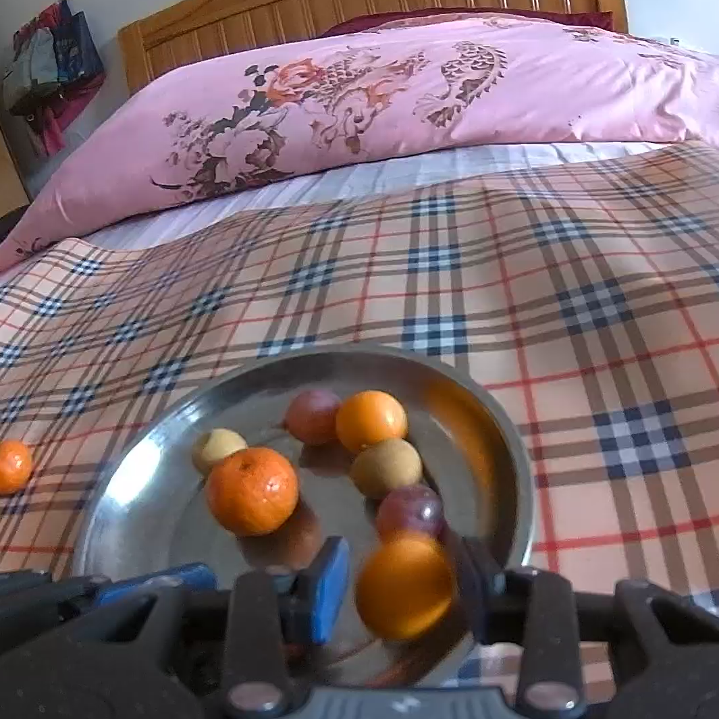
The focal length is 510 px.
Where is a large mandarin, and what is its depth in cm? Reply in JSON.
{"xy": [252, 490], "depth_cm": 21.0}
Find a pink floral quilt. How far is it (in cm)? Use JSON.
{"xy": [441, 86], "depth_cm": 64.9}
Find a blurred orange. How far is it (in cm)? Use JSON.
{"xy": [404, 587], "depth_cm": 12.7}
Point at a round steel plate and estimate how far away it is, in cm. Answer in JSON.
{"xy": [138, 490], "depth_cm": 24.3}
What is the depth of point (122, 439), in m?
0.301
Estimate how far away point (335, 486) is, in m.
0.242
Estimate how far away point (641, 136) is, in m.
0.641
